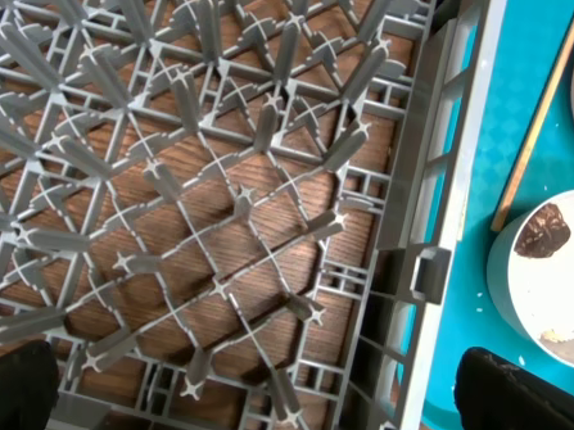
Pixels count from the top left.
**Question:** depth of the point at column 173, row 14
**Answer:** ~29.5 cm

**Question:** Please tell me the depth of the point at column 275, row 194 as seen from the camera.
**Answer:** ~30.2 cm

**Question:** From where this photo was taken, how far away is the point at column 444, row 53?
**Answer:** ~28.5 cm

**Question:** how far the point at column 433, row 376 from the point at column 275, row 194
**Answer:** ~17.8 cm

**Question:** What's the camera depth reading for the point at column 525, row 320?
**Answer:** ~32.0 cm

